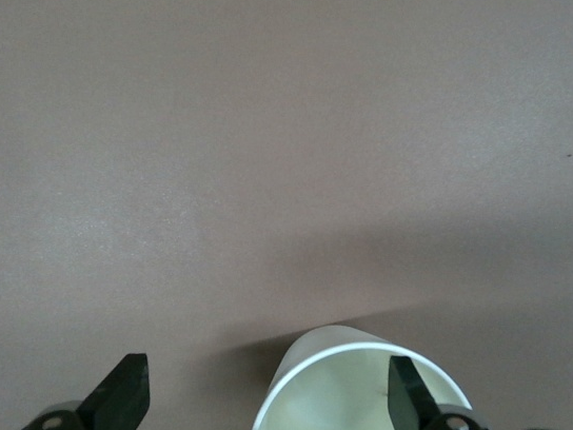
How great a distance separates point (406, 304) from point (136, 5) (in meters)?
0.211

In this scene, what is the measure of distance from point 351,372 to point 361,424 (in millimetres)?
25

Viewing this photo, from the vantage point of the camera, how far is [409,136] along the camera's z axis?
0.214 metres

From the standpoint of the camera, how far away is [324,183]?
0.213m

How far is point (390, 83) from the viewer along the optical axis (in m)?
0.216

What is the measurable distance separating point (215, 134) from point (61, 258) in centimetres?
10.2

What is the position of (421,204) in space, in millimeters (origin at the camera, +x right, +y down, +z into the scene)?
(71, -5, 212)

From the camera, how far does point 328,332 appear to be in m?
0.189

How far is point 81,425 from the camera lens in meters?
0.105

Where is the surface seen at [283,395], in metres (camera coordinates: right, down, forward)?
(-0.001, 0.091, 0.203)

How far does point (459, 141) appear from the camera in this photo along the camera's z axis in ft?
0.703

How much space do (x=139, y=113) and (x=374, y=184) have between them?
12.8 centimetres

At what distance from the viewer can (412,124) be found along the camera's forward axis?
21.5 centimetres

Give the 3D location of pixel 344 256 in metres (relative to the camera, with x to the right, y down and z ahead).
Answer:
(0.030, 0.022, 0.211)

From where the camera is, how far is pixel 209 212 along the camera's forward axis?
0.696 feet

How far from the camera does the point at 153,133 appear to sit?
21.5cm

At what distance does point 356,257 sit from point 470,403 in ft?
0.314

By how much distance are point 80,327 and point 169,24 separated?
0.164 m
